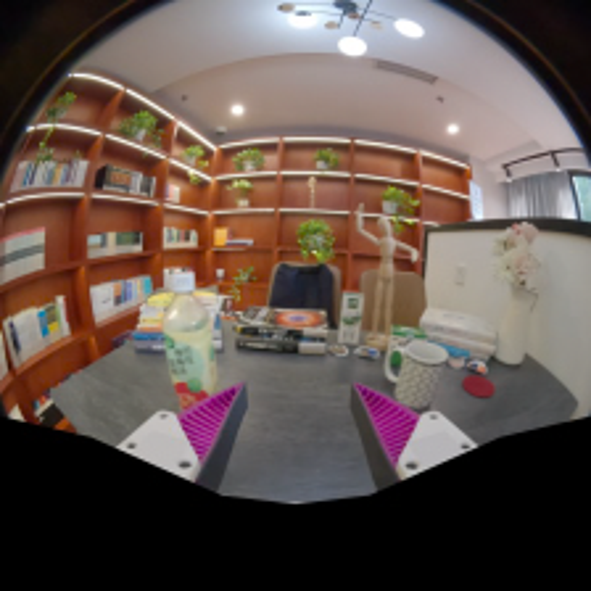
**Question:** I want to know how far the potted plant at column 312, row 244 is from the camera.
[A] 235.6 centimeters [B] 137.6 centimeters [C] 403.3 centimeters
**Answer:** [A]

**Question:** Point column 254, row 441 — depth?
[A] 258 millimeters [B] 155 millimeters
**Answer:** [A]

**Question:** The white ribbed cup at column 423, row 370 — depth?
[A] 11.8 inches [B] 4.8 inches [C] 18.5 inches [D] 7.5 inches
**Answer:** [A]

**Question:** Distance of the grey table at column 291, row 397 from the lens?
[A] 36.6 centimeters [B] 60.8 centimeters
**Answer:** [A]

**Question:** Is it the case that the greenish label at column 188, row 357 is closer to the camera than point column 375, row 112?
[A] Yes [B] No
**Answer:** [A]

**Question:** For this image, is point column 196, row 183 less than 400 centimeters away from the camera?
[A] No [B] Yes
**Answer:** [B]

